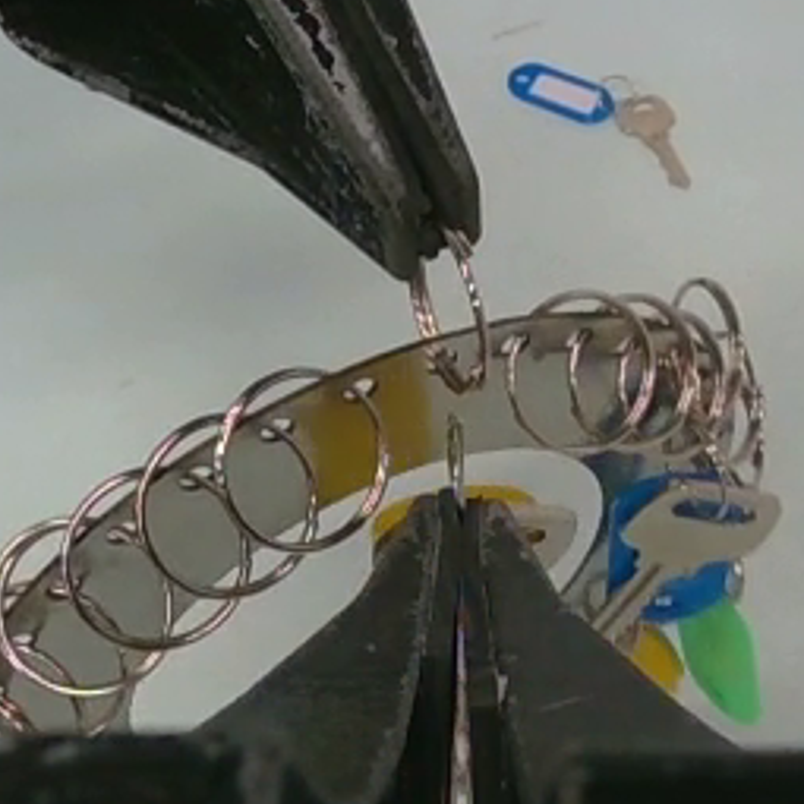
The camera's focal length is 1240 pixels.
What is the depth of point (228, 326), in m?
0.47
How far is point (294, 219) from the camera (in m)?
0.50
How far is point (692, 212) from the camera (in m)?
0.51
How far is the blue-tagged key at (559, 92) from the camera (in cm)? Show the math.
Physical size: about 4.9 cm
Endpoints: (509, 76), (614, 111)
Size in the image = sqrt((614 - 509)^2 + (111 - 76)^2) = 111 px
Depth = focal length * physical size / size in the image = 1240 * 4.9 / 111 = 54.7 cm
